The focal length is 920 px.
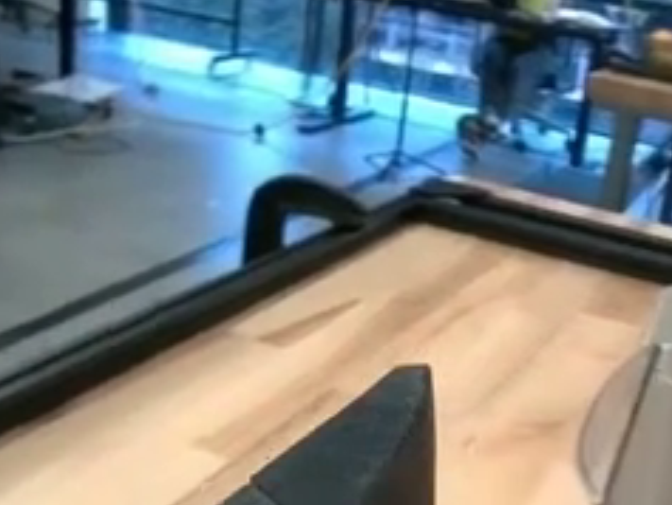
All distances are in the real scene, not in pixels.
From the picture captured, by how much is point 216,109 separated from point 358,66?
2.590 ft

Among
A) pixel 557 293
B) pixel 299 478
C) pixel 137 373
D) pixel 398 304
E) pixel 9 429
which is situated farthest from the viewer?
pixel 557 293

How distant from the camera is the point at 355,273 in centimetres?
68.8

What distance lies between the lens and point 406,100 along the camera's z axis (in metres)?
4.54

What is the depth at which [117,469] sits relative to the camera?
431 mm

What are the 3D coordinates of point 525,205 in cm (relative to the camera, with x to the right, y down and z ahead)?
(18.1, -4.4, 85.2)

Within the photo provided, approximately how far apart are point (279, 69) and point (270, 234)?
14.169 ft

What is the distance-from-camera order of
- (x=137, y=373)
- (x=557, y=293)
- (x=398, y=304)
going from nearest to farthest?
1. (x=137, y=373)
2. (x=398, y=304)
3. (x=557, y=293)

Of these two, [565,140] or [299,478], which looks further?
[565,140]

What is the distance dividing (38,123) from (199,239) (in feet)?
4.39

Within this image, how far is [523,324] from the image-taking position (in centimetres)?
62.9

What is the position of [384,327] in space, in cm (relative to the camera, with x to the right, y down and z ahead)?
(3.3, 4.9, 60.3)

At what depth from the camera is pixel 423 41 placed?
4.51 metres

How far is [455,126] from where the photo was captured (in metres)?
4.55

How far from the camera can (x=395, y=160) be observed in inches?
167.06

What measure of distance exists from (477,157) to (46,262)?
6.397ft

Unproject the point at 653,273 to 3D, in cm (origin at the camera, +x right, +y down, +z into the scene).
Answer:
(26.6, 1.8, 73.8)

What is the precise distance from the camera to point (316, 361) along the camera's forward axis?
54.9 centimetres

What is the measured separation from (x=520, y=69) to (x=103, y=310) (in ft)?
7.54

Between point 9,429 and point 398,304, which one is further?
point 398,304

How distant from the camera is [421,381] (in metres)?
0.10

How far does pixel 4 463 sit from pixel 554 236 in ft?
1.64
